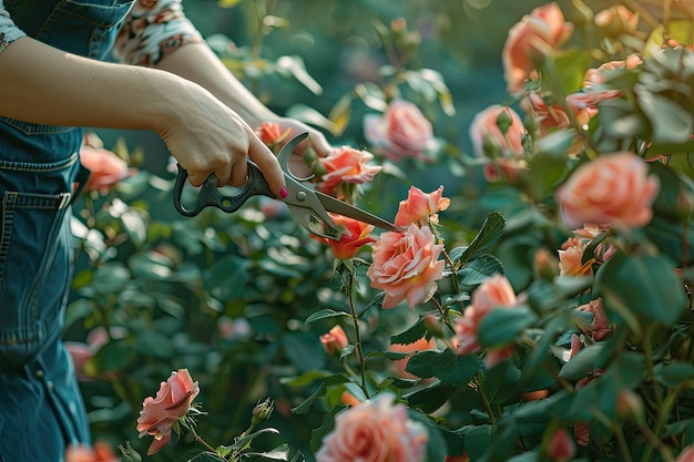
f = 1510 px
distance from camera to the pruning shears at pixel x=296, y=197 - 153.2 cm
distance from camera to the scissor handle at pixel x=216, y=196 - 153.1 cm
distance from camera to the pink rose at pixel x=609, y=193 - 111.2 cm
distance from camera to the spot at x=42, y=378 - 180.8 cm
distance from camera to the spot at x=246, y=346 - 221.4 cm
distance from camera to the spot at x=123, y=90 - 143.0 cm
